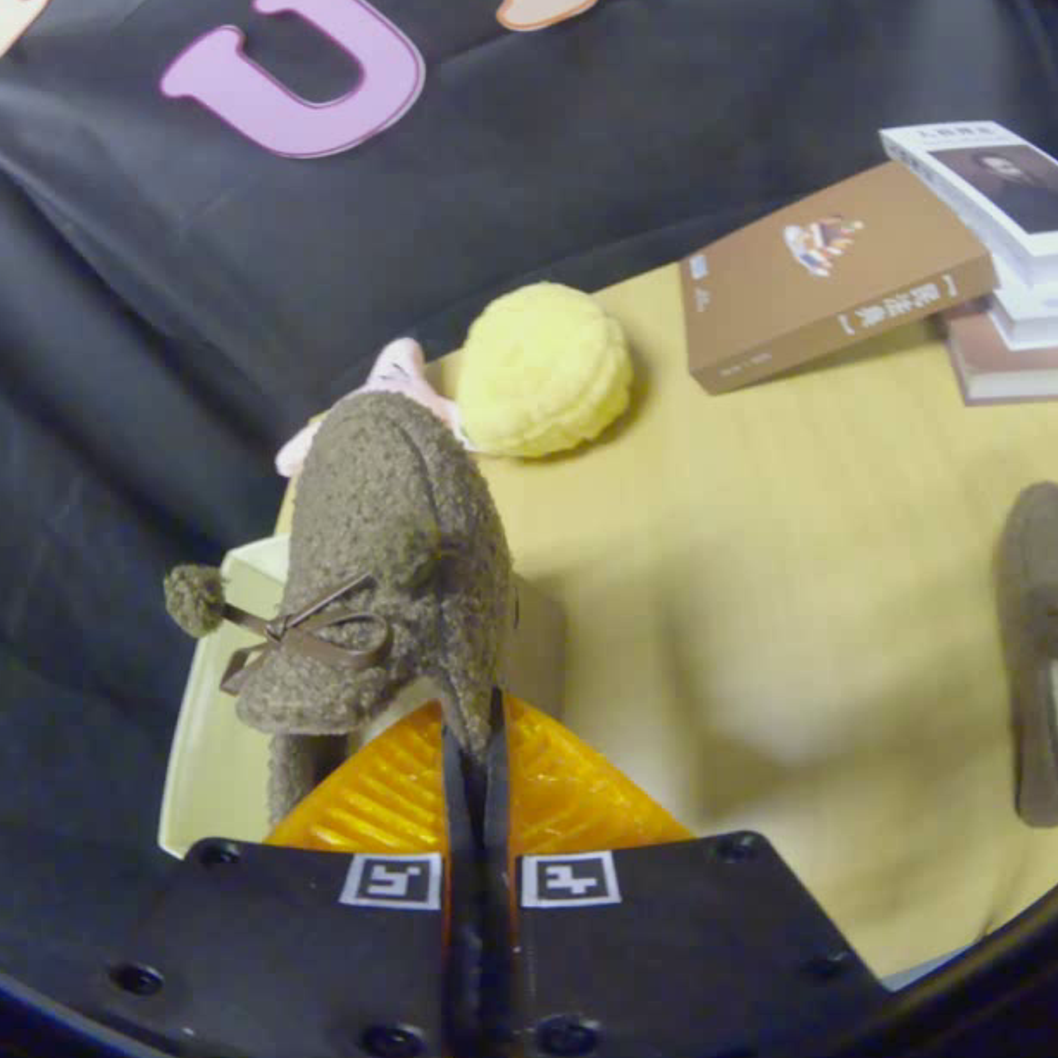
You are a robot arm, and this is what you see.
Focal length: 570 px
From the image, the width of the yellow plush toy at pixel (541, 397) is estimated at 14.3 centimeters.
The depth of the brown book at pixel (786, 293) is 37.7 centimeters.
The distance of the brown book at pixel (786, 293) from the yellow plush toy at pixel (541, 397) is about 22.3 centimeters.
